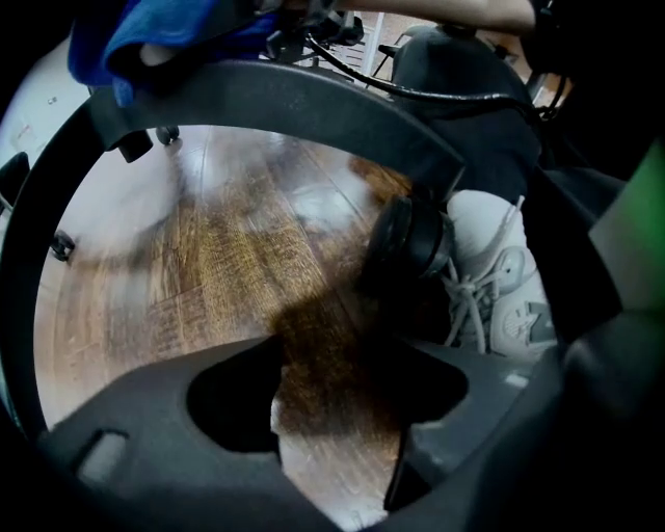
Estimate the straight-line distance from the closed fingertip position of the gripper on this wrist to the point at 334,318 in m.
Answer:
0.01

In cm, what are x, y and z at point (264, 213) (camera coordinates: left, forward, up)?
(6.8, 14.9, 4.9)

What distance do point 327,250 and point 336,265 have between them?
0.62 inches

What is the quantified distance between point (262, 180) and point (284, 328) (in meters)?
0.17

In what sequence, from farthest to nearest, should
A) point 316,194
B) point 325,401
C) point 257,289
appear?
point 316,194 > point 257,289 > point 325,401

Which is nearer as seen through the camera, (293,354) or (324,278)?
(293,354)

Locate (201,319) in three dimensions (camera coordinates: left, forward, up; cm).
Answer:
(10.0, 9.6, -4.4)

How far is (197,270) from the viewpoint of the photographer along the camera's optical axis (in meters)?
0.11

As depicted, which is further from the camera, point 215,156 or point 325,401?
point 215,156

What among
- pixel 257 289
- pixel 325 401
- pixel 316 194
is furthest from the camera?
pixel 316 194

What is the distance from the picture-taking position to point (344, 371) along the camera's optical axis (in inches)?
3.74

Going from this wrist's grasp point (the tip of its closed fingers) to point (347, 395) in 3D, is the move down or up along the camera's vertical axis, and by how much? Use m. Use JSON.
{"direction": "down", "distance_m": 0.037}

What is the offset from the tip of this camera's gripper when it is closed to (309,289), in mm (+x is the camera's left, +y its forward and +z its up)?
(25, 11, 32)

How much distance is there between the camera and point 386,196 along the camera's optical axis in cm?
19.0

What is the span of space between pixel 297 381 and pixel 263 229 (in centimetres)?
13.0

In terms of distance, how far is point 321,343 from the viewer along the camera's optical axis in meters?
0.10

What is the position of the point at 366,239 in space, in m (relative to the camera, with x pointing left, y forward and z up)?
(-0.035, 0.152, 0.022)

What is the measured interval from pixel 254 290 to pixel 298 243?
0.182ft

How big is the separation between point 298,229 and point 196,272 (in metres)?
0.10

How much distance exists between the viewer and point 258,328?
10.1 cm

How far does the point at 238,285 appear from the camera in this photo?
0.371 ft

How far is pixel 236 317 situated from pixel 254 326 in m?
0.02

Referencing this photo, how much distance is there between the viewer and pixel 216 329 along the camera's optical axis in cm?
9.5

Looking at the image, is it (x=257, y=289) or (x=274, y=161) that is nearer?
(x=257, y=289)

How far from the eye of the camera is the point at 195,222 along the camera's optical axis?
13.3 centimetres

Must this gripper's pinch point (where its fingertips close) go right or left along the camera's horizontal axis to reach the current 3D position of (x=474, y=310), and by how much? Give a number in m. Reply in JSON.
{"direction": "right", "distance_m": 0.083}

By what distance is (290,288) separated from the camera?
0.12 metres
